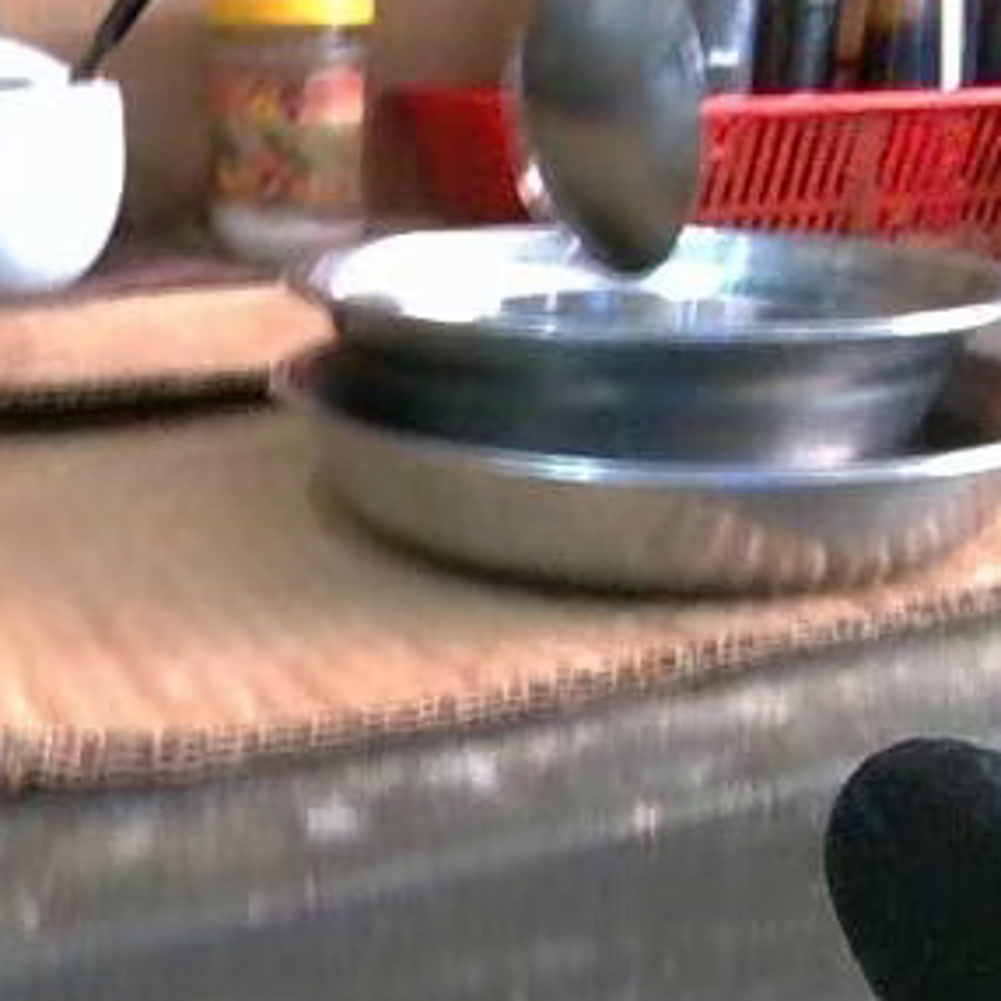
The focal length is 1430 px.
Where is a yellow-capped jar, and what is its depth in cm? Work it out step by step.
Pixel: (285, 43)
Edge pixels: (215, 126), (365, 126)
Apparent size = 365 - 215 = 150 px
Physical size ~ 6.9 cm
Depth = focal length * physical size / apparent size = 1430 * 6.9 / 150 = 65.8 cm
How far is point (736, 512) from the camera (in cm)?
24.7
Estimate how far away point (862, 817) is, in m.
0.097
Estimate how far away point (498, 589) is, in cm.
28.0
